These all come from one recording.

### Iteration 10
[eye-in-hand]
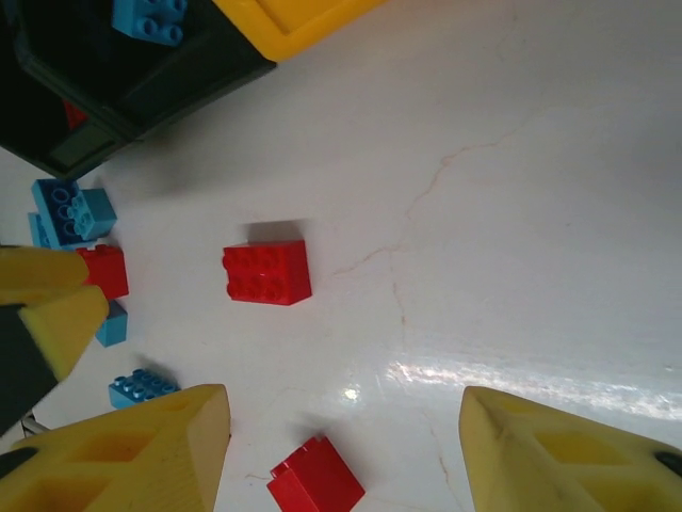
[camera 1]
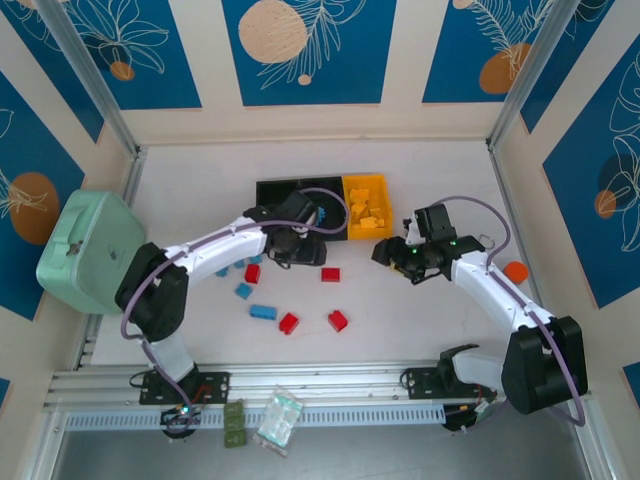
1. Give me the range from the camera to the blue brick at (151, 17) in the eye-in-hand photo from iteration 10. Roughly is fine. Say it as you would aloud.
nine inches

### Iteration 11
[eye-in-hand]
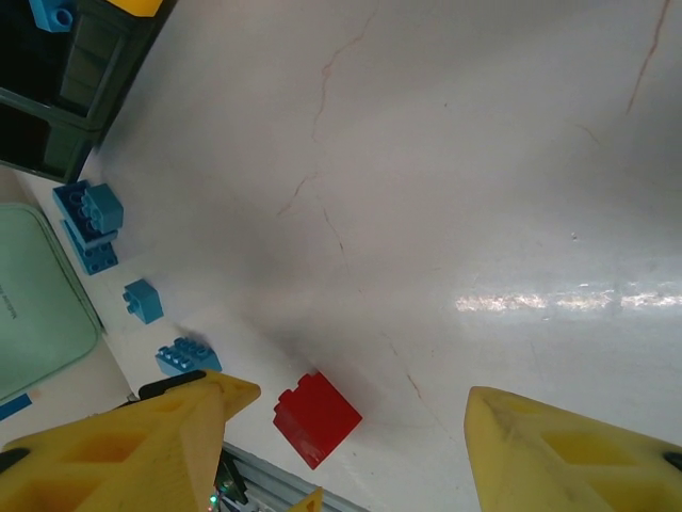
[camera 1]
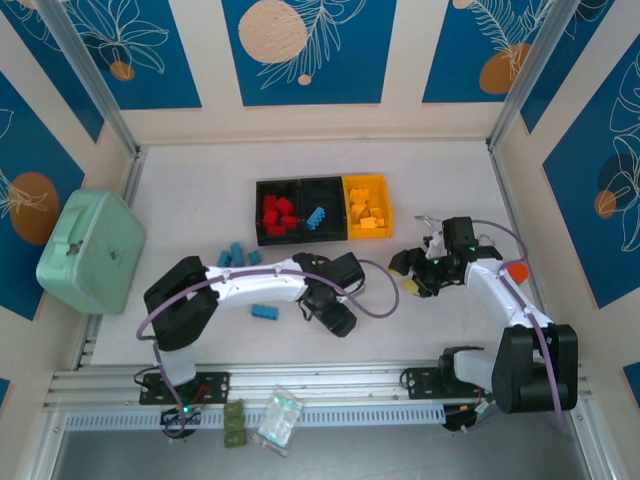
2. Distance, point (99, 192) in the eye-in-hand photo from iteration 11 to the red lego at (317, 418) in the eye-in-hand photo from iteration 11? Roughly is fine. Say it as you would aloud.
eleven inches
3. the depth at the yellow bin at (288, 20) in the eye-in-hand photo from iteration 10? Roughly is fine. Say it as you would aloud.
six inches
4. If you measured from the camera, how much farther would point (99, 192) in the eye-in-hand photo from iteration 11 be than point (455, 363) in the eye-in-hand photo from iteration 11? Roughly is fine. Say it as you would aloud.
eight inches
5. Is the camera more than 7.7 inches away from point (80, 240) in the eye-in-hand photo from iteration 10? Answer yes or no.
yes
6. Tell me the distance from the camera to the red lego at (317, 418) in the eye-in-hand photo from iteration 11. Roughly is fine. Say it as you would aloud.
nine inches
